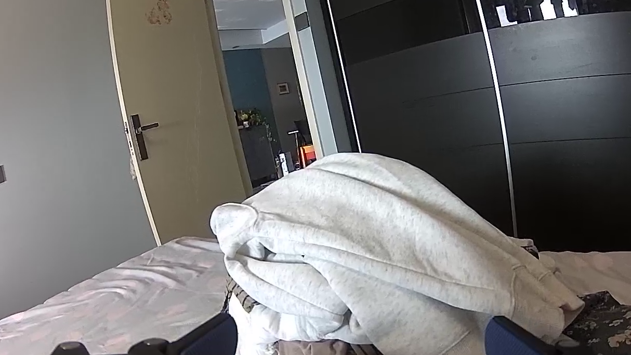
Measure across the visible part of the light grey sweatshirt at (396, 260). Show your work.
True size ≈ 19.8 cm
Endpoints: (345, 341), (445, 186)
Apparent size = √((445 − 345)² + (341 − 186)²) = 184 px
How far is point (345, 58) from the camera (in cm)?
181.1
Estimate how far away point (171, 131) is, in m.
1.998
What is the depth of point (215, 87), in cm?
229.2
